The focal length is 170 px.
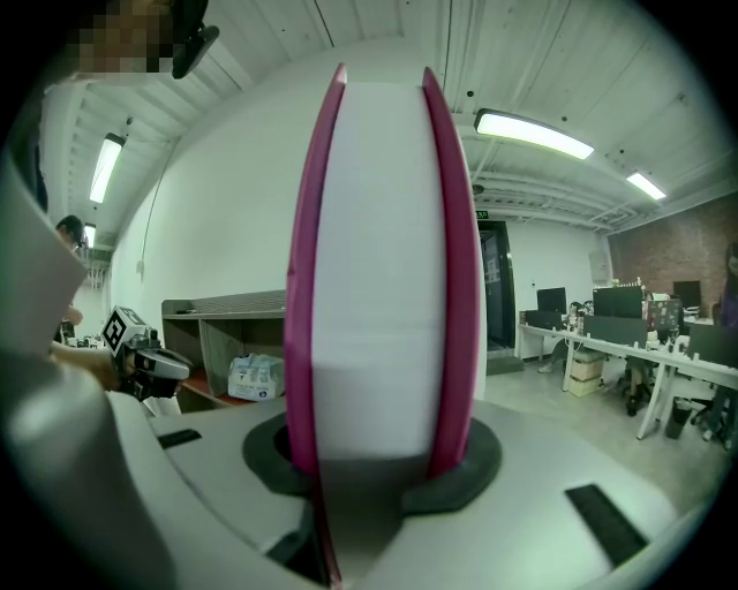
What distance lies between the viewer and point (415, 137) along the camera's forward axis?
60mm

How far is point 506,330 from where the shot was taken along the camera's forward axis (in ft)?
8.836

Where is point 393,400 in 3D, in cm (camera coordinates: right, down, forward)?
(0.8, 3.6, 5.4)

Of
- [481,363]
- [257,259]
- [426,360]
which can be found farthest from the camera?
[257,259]

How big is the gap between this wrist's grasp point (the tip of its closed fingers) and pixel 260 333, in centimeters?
45.7

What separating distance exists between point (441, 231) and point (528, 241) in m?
4.034

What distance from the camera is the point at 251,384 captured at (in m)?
0.338

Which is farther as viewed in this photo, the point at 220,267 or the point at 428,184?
the point at 220,267

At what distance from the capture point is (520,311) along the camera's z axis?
8.389ft

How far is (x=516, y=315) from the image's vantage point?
257.0cm

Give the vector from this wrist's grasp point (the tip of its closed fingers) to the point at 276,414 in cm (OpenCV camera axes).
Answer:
(-3.7, 0.3, -3.9)

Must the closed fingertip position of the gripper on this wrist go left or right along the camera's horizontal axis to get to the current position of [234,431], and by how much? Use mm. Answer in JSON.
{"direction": "left", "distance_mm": 43}

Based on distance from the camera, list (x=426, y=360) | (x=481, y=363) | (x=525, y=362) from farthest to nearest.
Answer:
(x=525, y=362) > (x=481, y=363) > (x=426, y=360)

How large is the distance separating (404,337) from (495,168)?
273.9cm

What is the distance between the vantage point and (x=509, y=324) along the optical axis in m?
2.670

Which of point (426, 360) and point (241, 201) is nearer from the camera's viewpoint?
point (426, 360)

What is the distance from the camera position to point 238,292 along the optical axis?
449mm

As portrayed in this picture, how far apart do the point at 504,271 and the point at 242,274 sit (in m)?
3.704

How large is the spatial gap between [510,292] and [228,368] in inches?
147.08

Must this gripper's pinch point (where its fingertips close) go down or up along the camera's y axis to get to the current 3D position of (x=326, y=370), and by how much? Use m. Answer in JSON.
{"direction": "up", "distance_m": 0.028}

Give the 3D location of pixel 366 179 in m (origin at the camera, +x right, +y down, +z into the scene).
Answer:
(-0.001, -0.045, 0.060)

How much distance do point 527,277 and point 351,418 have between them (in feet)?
12.643

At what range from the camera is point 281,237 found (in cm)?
42.9

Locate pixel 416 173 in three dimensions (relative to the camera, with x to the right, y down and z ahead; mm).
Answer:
(19, -48, 59)

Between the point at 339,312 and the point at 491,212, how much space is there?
3388mm

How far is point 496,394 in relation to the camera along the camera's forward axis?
191.8 centimetres

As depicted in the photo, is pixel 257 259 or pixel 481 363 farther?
pixel 257 259
